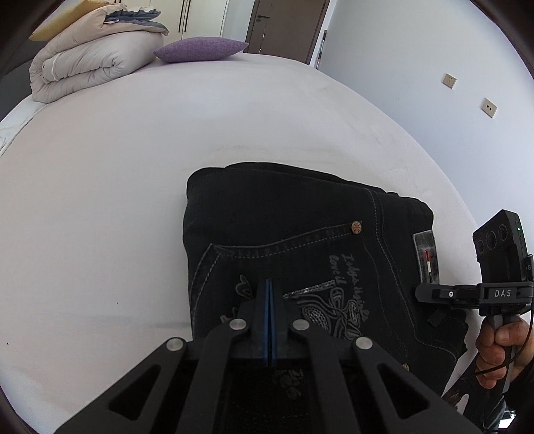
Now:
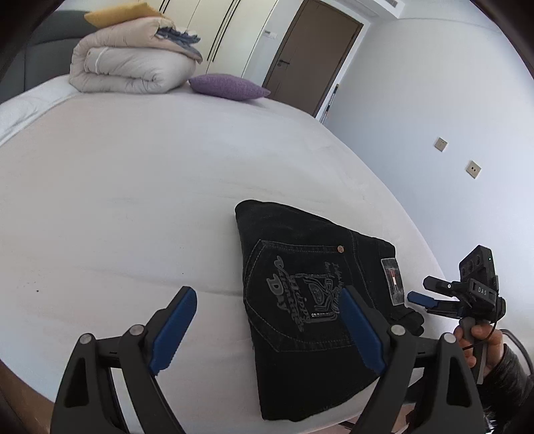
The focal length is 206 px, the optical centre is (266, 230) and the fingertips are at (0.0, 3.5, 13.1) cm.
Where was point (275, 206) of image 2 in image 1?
[245, 172]
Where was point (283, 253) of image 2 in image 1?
[250, 265]
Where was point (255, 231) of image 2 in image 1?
[204, 229]
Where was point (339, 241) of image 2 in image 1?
[353, 213]
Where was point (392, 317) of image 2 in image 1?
[430, 323]
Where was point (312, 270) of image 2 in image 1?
[308, 280]
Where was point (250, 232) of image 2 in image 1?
[196, 232]
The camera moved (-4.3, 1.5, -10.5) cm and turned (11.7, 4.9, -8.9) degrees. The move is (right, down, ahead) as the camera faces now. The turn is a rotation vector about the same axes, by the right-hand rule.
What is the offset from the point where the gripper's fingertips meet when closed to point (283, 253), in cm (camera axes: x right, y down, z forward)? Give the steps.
In image 1: (250, 265)
Lens distortion: small
Corrected for the turn = (250, 265) rotated by (-11.7, -4.9, 8.9) degrees = (222, 306)
Parallax in x = 222 - 283 = -61 px
Pixels from centre = 222 - 266 = -44 px
Depth = (focal length * move right - pixels from centre * move ahead) / parallax = (206 * (-4.3) - (-44) * (-10.5)) / (-61) = (-885.8 - 462) / (-61) = -1347.8 / (-61) = 22.1 cm
Right of the camera = (x - centre x) * depth / focal length = (283 - 266) * 22.1 / 206 = 1.8 cm
Down from the camera = (y - centre y) * depth / focal length = (253 - 230) * 22.1 / 206 = 2.5 cm
Offset = (right, down, depth) - fingertips = (1.8, 2.5, 22.1) - (0.0, 3.5, 13.1) = (1.8, -1.0, 9.0) cm
Between the fingers? no
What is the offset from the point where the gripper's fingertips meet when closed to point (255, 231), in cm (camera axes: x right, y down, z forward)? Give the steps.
In image 1: (204, 229)
Lens distortion: small
Corrected for the turn = (204, 229) rotated by (-11.7, -4.9, 8.9) degrees = (181, 261)
Parallax in x = 181 - 255 = -74 px
Pixels from centre = 181 - 266 = -85 px
Depth = (focal length * move right - pixels from centre * move ahead) / parallax = (206 * (-4.3) - (-85) * (-10.5)) / (-74) = (-885.8 - 892.5) / (-74) = -1778.3 / (-74) = 24.0 cm
Right of the camera = (x - centre x) * depth / focal length = (255 - 266) * 24.0 / 206 = -1.3 cm
Down from the camera = (y - centre y) * depth / focal length = (231 - 230) * 24.0 / 206 = 0.1 cm
Offset = (right, down, depth) - fingertips = (-1.3, 0.1, 24.0) - (0.0, 3.5, 13.1) = (-1.3, -3.4, 10.9) cm
Between the fingers? no
